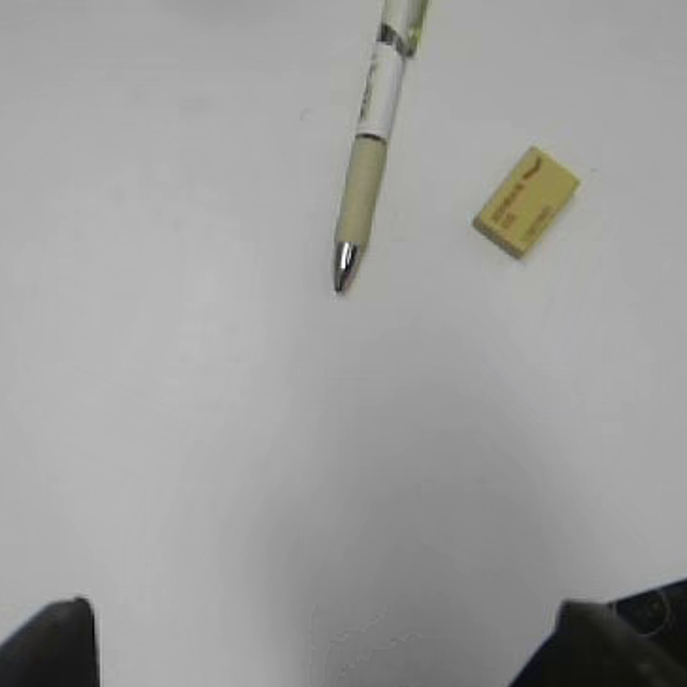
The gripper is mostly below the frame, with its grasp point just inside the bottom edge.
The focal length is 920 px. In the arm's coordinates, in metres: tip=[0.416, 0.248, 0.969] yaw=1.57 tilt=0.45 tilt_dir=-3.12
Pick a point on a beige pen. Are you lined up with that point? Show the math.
Beige pen: at (368, 163)
Spot straight below the gripper: (317, 574)
Offset right in the image: about 0.016 m
Offset up in the image: about 0.134 m
Image right, in the arm's axes = (cos(yaw), sin(yaw)) = (cos(1.57), sin(1.57)) = (0.001, 1.000)
Image up, in the arm's axes = (-sin(yaw), cos(yaw)) = (-1.000, 0.001)
Move = offset right * image right + offset up * image up = 0.016 * (0.001, 1.000) + 0.134 * (-1.000, 0.001) = (-0.134, 0.016) m
Goal = tip + move = (0.416, 0.248) + (-0.134, 0.016) = (0.282, 0.264) m
Distance to move = sqrt((-0.134)^2 + 0.016^2) = 0.135 m
Lined up (within 0.02 m)? 0.135 >= 0.02, so no
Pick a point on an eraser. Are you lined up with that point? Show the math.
Eraser: at (525, 199)
Spot straight below the gripper: (317, 574)
Offset right in the image: about 0.065 m
Offset up in the image: about 0.120 m
Image right, in the arm's axes = (cos(yaw), sin(yaw)) = (cos(1.57), sin(1.57)) = (0.001, 1.000)
Image up, in the arm's axes = (-sin(yaw), cos(yaw)) = (-1.000, 0.001)
Move = offset right * image right + offset up * image up = 0.065 * (0.001, 1.000) + 0.120 * (-1.000, 0.001) = (-0.120, 0.065) m
Goal = tip + move = (0.416, 0.248) + (-0.120, 0.065) = (0.296, 0.313) m
Distance to move = sqrt((-0.120)^2 + 0.065^2) = 0.136 m
Lined up (within 0.02 m)? 0.136 >= 0.02, so no
